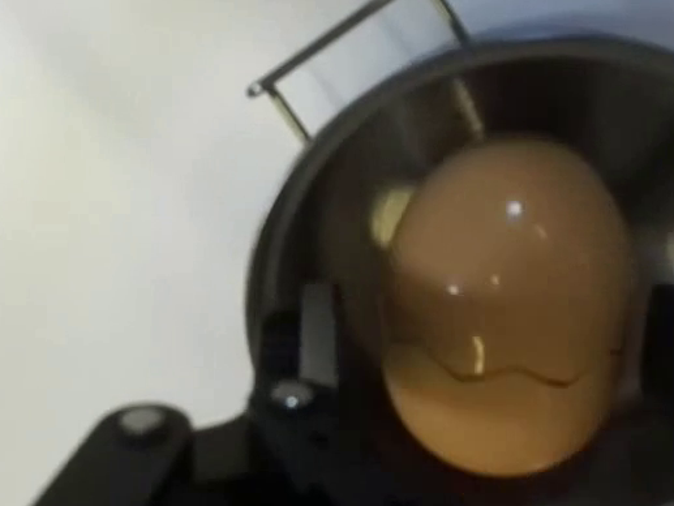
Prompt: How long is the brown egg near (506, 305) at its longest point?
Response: around 0.06m

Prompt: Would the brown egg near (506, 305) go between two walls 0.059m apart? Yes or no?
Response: yes

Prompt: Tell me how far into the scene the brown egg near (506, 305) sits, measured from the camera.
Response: around 0.16m

